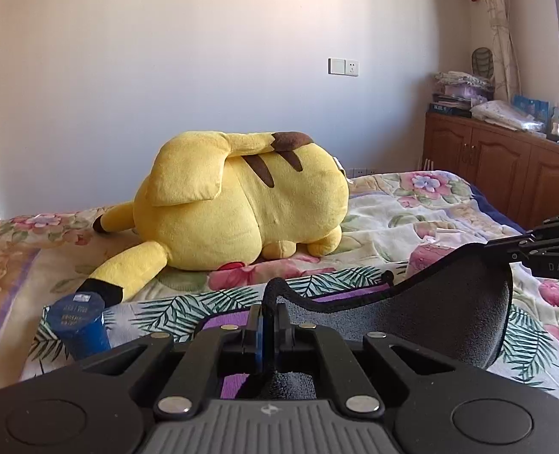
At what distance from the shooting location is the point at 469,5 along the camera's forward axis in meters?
1.447

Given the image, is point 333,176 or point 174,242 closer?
point 174,242

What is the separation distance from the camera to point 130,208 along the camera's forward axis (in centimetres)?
57.4

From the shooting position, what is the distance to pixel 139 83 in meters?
1.250

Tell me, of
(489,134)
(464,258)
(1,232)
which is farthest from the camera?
(489,134)

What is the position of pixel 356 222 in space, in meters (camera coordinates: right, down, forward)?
(0.174, -0.011, 0.707)

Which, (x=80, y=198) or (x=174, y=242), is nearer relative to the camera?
(x=174, y=242)

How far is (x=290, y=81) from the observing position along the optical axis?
1446 millimetres

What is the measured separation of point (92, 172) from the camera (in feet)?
4.399

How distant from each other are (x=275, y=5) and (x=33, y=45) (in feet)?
3.919

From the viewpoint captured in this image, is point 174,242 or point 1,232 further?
point 1,232

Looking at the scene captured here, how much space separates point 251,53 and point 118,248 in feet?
3.873

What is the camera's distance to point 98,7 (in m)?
1.023

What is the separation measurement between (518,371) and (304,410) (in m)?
0.381

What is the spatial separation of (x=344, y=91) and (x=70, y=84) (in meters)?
1.365

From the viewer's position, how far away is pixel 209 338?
9.0cm

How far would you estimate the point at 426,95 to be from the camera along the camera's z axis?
5.431 feet

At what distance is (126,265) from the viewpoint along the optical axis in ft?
1.343

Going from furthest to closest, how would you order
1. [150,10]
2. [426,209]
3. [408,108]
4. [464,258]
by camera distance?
[408,108] → [150,10] → [426,209] → [464,258]

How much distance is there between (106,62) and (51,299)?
1240 mm

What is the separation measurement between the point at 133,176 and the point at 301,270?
3.948ft

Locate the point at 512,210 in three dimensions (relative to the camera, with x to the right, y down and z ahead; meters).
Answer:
(1.105, -0.091, 1.210)

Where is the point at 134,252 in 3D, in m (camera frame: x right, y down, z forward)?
(-0.212, 0.036, 0.430)
